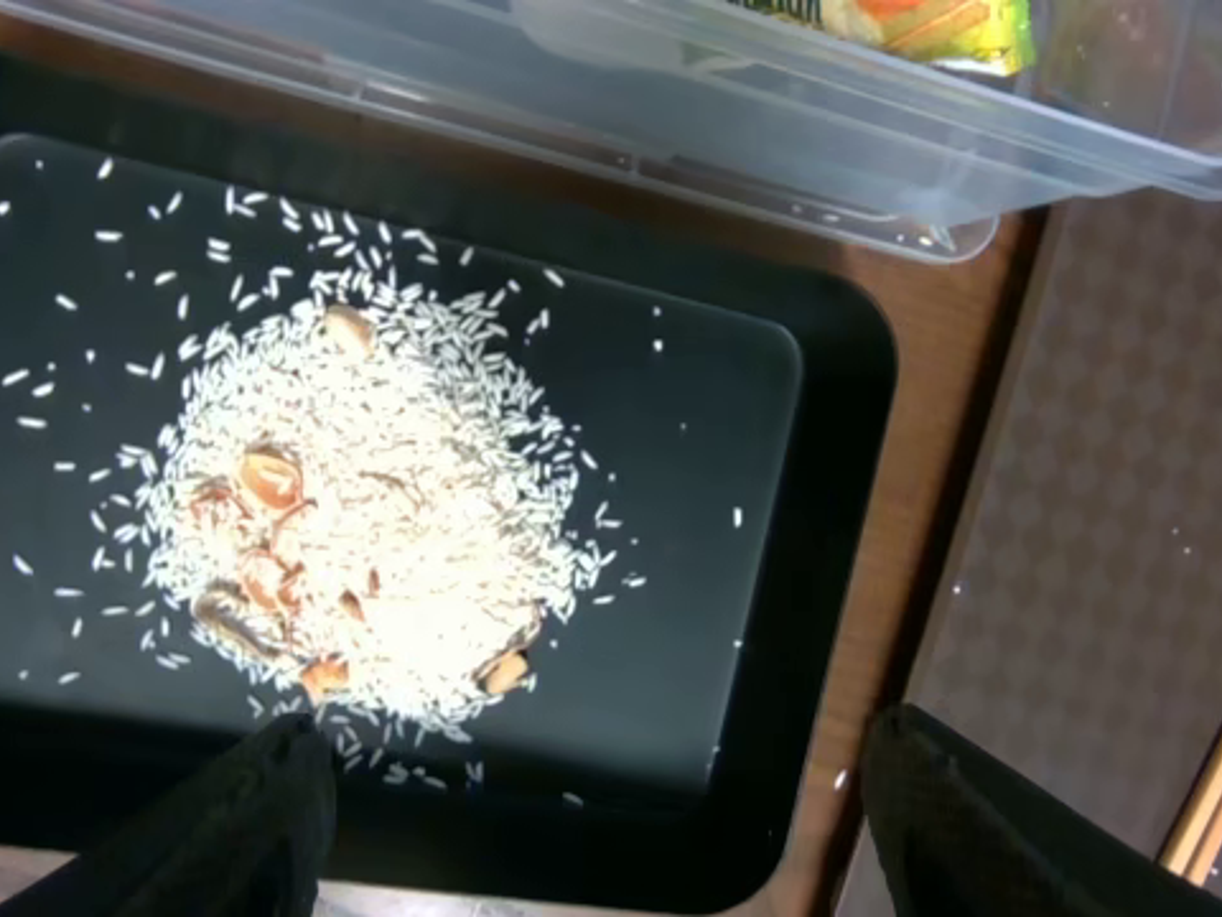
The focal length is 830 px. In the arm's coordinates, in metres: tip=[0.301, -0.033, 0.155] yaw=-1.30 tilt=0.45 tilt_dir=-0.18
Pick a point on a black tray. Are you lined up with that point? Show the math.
Black tray: pixel (3, 773)
Going straight down, the gripper lands at: (478, 541)
Gap right in the image ≈ -0.132 m
Gap up in the image ≈ -0.062 m
Image right, in the arm's axes = (cos(yaw), sin(yaw)) = (cos(-1.30), sin(-1.30)) = (0.267, -0.964)
Image up, in the arm's axes = (-sin(yaw), cos(yaw)) = (0.964, 0.267)
Move = gap right × image right + gap up × image up = -0.132 × (0.267, -0.964) + (-0.062) × (0.964, 0.267) = (-0.095, 0.111) m
New position = tip + move = (0.301, -0.033) + (-0.095, 0.111) = (0.206, 0.078) m
Length of the move = √((-0.095)² + 0.111²) = 0.146 m
Lined up (within 0.02 m)? 0.146 ≥ 0.02, so no
